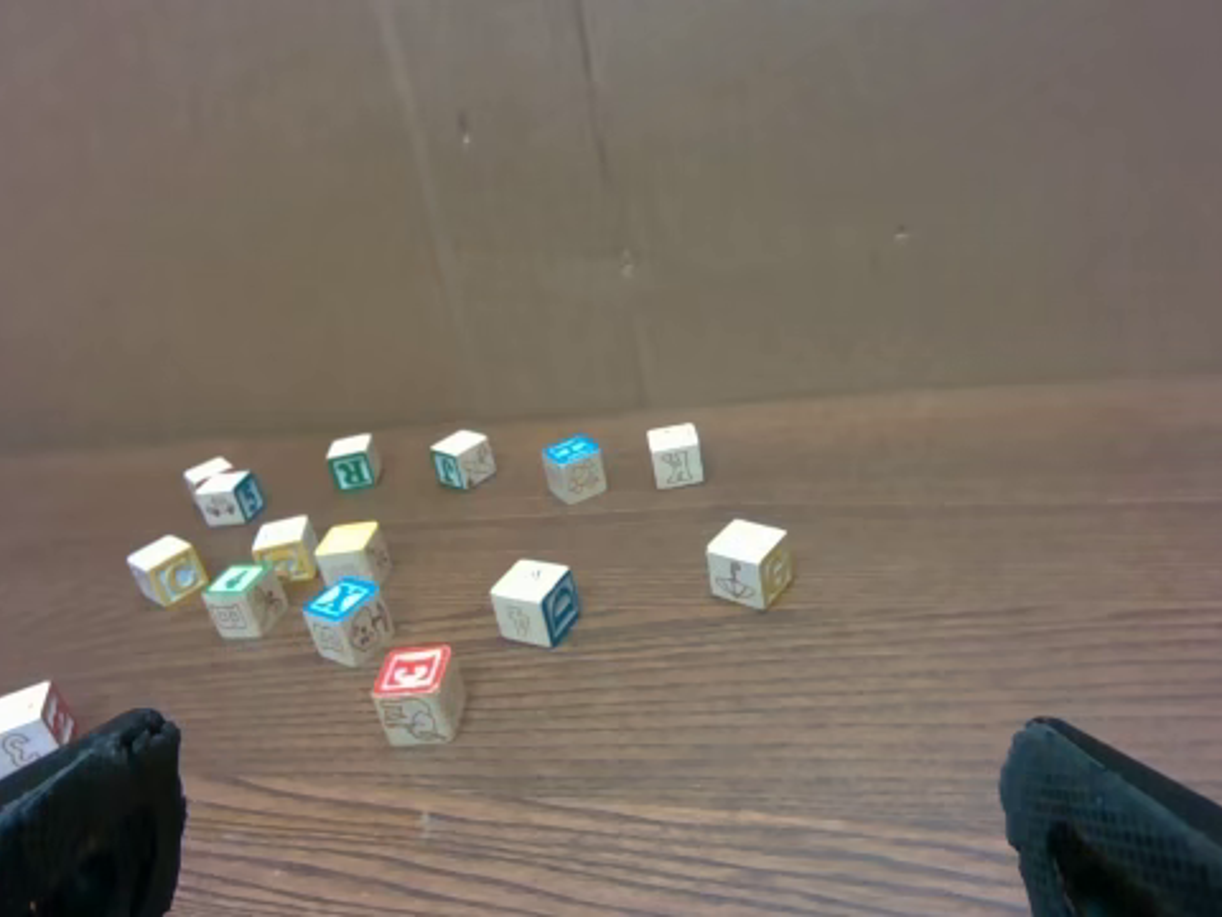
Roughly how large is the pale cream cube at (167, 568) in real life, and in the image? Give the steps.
Actual size ≈ 3.8 cm
Edges: (154, 542), (181, 597)
Size in pixels = sqrt((181 - 154)^2 + (597 - 542)^2) = 61 px
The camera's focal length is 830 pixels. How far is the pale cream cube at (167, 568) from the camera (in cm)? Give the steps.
Distance = focal length * actual size / size in pixels = 830 * 3.8 / 61 = 51.7 cm
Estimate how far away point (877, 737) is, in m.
0.319
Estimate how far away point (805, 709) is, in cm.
33.8
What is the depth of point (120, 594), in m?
0.532
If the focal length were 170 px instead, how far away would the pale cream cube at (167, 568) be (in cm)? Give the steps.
Distance = focal length * actual size / size in pixels = 170 * 3.8 / 61 = 10.6 cm
